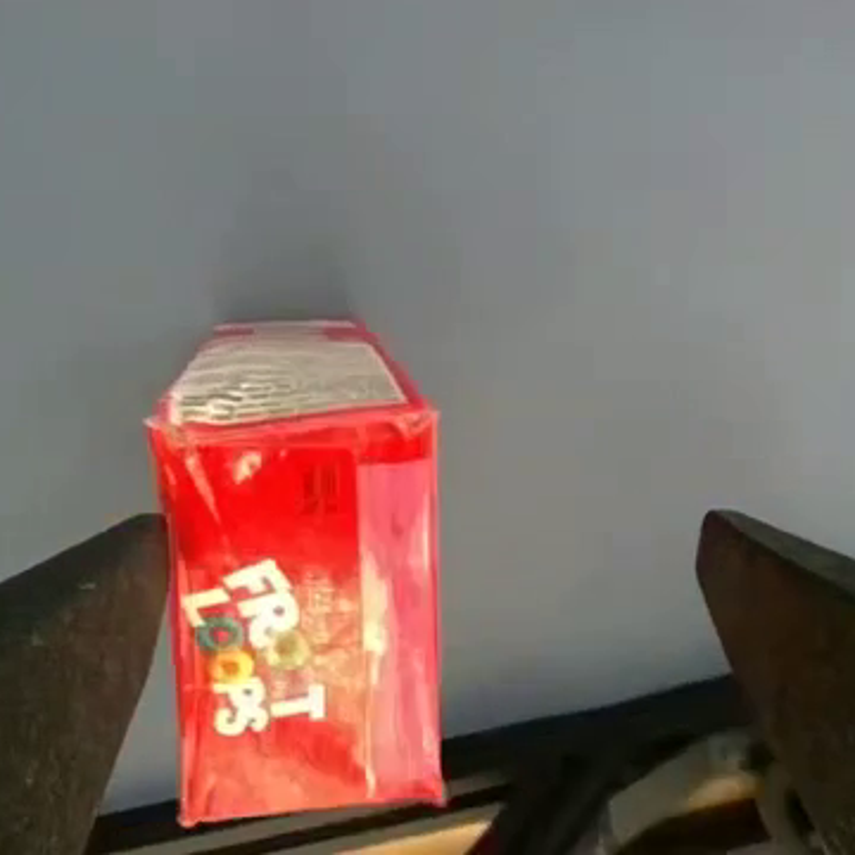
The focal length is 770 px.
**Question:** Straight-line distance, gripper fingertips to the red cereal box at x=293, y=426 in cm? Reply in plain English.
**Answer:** Approximately 2.9 cm.

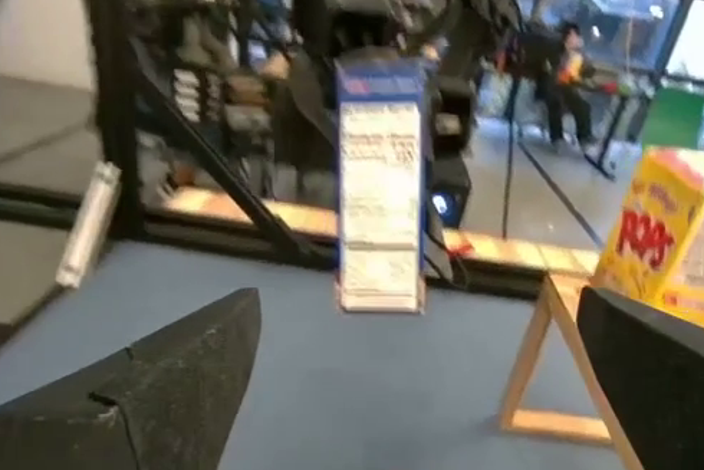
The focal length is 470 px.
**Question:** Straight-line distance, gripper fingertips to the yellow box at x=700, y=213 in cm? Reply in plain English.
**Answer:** Approximately 20.4 cm.

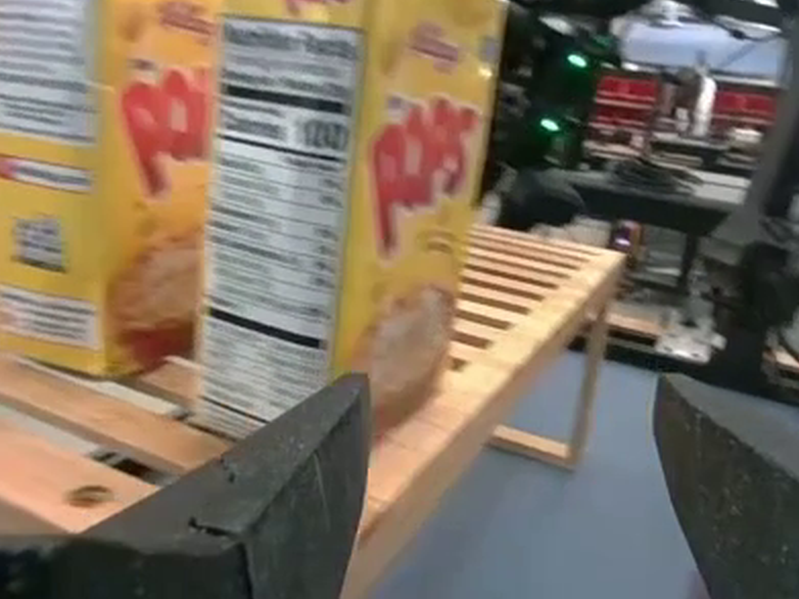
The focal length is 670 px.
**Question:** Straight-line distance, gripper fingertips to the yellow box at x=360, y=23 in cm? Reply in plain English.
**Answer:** Approximately 7.7 cm.

